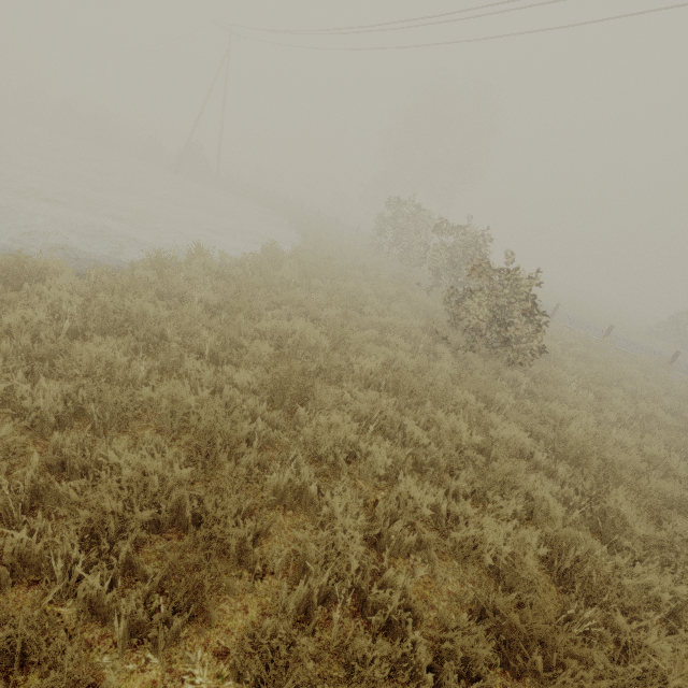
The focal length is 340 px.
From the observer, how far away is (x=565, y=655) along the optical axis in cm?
243

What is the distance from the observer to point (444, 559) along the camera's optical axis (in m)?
3.40

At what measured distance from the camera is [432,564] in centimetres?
328

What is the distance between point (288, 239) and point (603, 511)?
1721 centimetres

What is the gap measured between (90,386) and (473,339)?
7.37 m

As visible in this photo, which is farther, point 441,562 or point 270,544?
point 441,562

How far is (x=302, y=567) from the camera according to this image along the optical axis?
9.17 feet

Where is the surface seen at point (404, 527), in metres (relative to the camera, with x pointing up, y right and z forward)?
(-1.76, 0.58, 3.30)

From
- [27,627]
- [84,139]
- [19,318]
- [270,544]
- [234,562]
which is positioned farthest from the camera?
[84,139]

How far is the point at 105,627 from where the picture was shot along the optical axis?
2.19 metres

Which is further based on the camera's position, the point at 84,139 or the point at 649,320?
the point at 649,320

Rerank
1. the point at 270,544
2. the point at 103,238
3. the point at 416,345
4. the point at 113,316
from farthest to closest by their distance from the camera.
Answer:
the point at 103,238
the point at 416,345
the point at 113,316
the point at 270,544

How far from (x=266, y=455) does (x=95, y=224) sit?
35.8ft

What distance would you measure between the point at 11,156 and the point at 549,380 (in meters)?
24.7

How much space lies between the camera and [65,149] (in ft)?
81.8

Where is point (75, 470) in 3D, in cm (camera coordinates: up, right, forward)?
(-105, -222, 285)

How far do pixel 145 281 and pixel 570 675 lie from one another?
25.1 ft

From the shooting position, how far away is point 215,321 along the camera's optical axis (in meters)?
5.93

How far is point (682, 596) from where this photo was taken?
11.6 feet

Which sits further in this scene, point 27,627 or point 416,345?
point 416,345

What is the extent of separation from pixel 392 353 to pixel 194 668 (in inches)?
201

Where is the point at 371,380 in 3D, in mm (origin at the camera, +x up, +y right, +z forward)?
(-595, 453, 5688)

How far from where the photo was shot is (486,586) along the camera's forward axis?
3.28m
